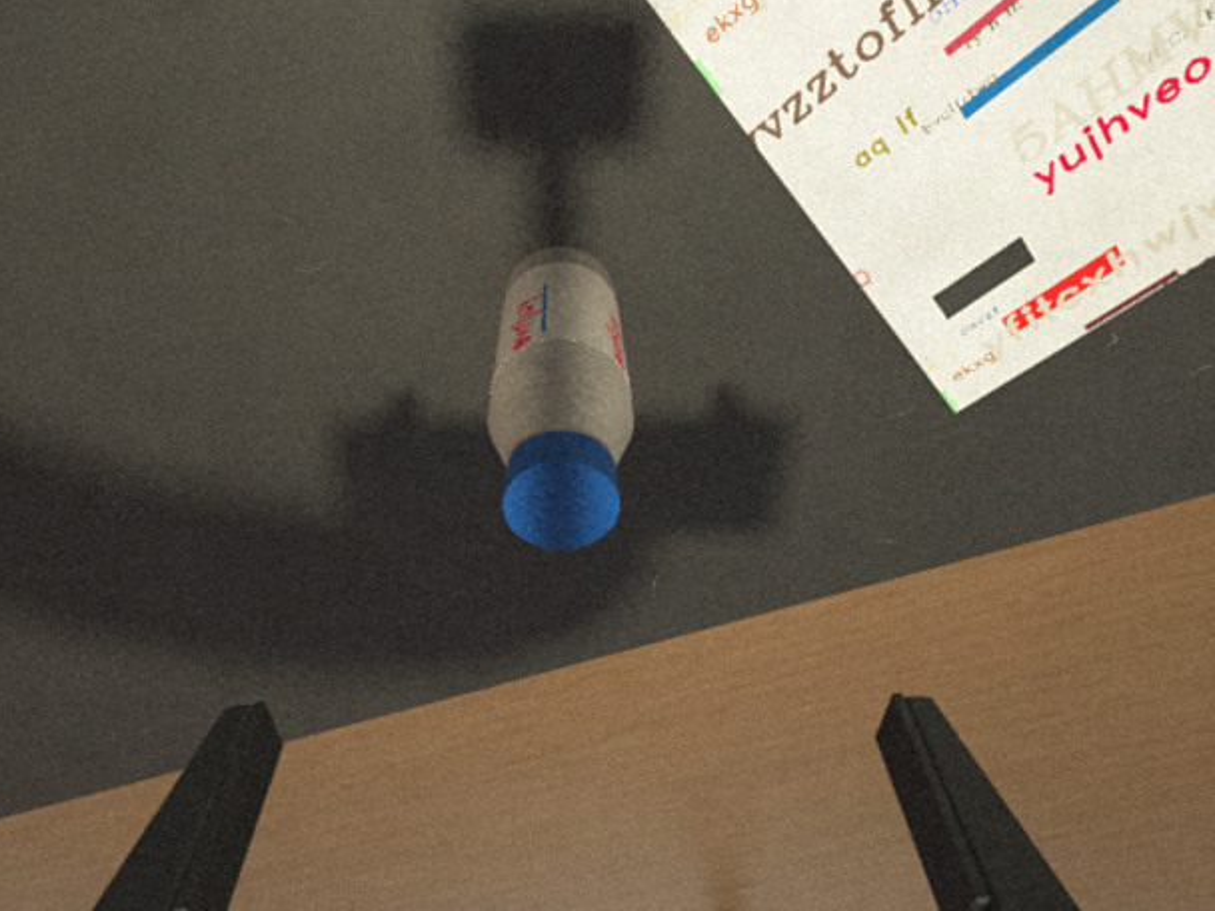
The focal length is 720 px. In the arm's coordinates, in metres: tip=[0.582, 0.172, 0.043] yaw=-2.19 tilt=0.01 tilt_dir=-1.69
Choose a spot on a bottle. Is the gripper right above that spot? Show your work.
Bottle: at (560, 400)
Where the gripper would land: (572, 480)
Error right in the image ≈ -0.003 m
Error up in the image ≈ 0.008 m
Image right, in the arm's axes = (cos(yaw), sin(yaw)) = (cos(-2.19), sin(-2.19)) = (-0.580, -0.814)
Image up, in the arm's axes = (-sin(yaw), cos(yaw)) = (0.814, -0.580)
Move = error right * image right + error up * image up = -0.003 * (-0.580, -0.814) + 0.008 * (0.814, -0.580) = (0.008, -0.002) m
Goal = tip + move = (0.582, 0.172) + (0.008, -0.002) = (0.590, 0.170) m
Distance to move = sqrt(0.008^2 + (-0.002)^2) = 0.008 m
Lined up (within 0.02 m)? 0.008 < 0.02, so yes
